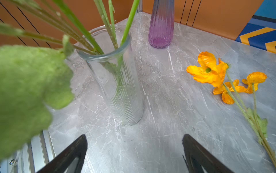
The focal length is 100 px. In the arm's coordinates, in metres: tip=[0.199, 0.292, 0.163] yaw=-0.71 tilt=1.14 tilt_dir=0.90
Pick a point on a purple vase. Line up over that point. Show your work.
Purple vase: at (161, 22)
Spot straight below the gripper: (140, 154)
Offset right in the image ≈ 0.101 m
Offset up in the image ≈ 0.372 m
Image right, in the arm's axes = (cos(yaw), sin(yaw)) = (cos(-0.71), sin(-0.71)) = (0.758, -0.652)
Image up, in the arm's axes = (-sin(yaw), cos(yaw)) = (0.652, 0.758)
Move = offset right × image right + offset up × image up = 0.101 × (0.758, -0.652) + 0.372 × (0.652, 0.758) = (0.319, 0.216) m
New position = tip + move = (0.199, 0.292) + (0.319, 0.216) = (0.518, 0.508) m
Distance to move = √(0.319² + 0.216²) = 0.385 m
Lined up already (within 0.02 m)? 0.385 ≥ 0.02, so no
